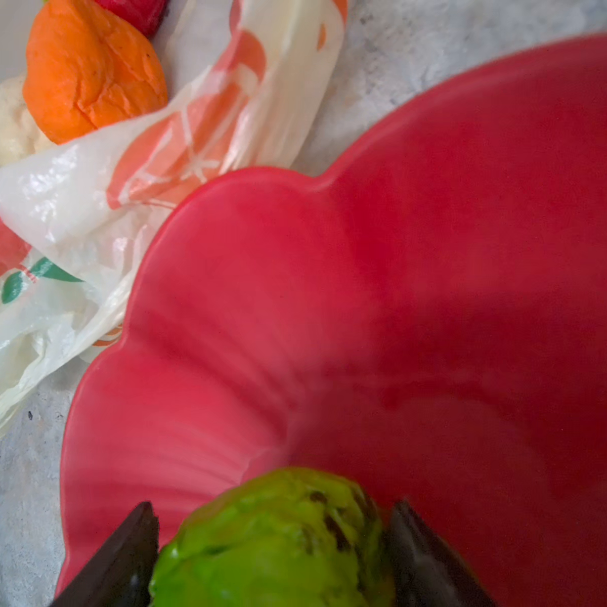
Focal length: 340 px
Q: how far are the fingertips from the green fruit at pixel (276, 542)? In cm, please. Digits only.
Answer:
2.8
